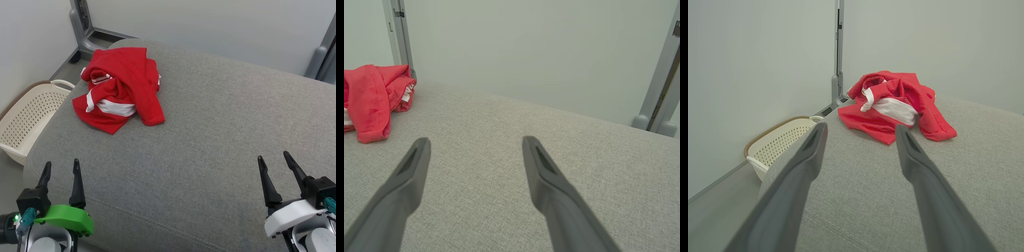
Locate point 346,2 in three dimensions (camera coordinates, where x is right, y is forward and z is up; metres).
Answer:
(-0.560, 0.697, 0.426)

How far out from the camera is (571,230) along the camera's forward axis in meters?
0.07

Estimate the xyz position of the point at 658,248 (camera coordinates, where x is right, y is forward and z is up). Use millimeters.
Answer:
(128, 228, -108)

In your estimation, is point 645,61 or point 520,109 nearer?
point 520,109

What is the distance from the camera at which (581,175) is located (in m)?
0.30

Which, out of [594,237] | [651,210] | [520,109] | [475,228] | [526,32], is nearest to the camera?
[594,237]

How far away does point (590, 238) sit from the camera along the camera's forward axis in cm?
6.8

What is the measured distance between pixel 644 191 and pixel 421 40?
3.319 feet

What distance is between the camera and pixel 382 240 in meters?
0.06

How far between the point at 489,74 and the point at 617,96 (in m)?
0.45

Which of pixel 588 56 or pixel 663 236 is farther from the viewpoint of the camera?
pixel 588 56

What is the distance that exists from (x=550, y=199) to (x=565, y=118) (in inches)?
14.35

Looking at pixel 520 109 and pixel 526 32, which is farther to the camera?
pixel 526 32

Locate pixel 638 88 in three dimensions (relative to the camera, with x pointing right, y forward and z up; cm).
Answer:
(35.7, 73.7, 10.8)

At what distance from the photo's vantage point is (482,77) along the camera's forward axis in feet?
3.10

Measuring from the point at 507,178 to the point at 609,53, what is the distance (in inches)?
23.35

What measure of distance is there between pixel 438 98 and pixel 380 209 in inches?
17.22

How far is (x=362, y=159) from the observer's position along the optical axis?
0.974 feet

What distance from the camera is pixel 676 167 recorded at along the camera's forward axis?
1.096 feet

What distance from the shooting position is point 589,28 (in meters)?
0.72

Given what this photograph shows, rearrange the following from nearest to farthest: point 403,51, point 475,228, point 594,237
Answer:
point 594,237
point 475,228
point 403,51

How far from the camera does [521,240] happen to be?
22.0cm

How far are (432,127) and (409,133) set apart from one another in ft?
0.13
